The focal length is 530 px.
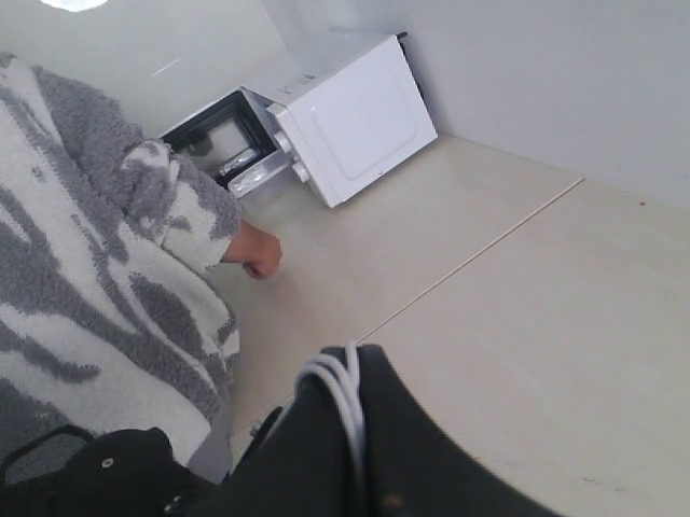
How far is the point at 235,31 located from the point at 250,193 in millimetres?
717

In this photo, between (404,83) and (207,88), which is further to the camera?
(207,88)

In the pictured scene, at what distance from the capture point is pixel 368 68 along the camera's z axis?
1.103 m

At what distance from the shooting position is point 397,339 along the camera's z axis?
0.794 meters

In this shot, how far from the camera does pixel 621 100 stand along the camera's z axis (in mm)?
700

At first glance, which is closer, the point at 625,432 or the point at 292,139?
the point at 625,432

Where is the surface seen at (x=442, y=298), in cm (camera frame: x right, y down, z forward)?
(15.2, 9.4, 81.5)

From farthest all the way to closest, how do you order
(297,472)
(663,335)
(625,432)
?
(663,335), (625,432), (297,472)

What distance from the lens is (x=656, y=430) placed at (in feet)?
1.735

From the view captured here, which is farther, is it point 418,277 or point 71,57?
point 71,57

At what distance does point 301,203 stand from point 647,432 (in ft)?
3.057

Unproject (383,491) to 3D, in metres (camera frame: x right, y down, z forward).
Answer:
(0.005, 0.032, 0.067)

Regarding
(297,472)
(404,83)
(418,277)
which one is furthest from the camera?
(404,83)

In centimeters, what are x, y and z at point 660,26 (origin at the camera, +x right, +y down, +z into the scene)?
(34.5, -23.1, 58.4)

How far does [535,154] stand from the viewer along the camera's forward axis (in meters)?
0.964

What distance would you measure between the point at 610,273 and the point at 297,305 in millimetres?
527

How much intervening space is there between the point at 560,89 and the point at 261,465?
2.735 ft

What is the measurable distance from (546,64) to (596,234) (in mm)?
260

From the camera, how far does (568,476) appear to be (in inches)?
21.01

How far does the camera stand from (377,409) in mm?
88

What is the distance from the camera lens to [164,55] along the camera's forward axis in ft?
6.134

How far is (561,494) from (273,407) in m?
0.428

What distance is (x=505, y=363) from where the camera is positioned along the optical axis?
0.672 meters
